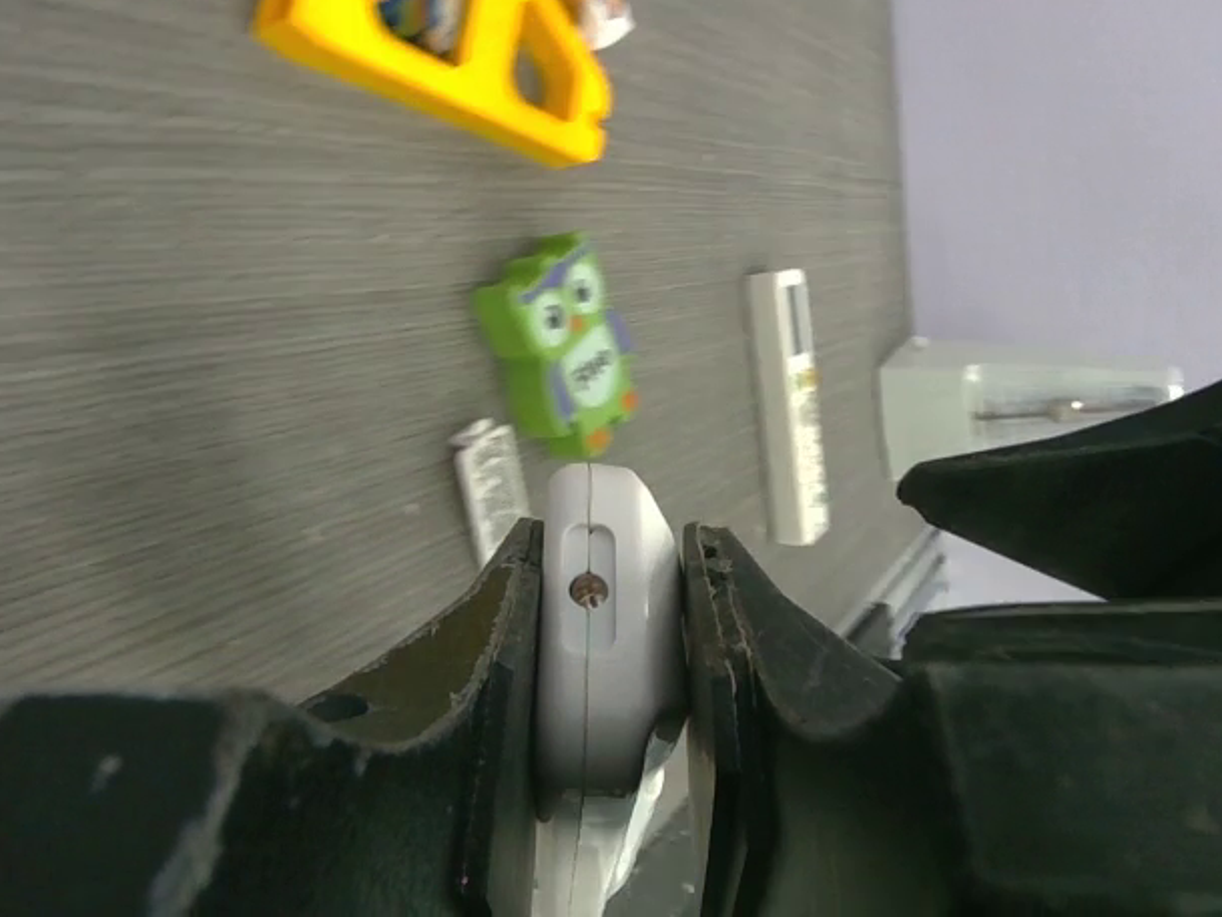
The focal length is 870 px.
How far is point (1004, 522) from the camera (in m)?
0.236
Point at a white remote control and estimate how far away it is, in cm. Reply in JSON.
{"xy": [779, 295], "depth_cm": 45.1}
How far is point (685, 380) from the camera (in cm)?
39.9
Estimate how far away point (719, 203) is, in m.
0.432
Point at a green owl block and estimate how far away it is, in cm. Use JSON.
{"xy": [548, 320], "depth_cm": 28.4}
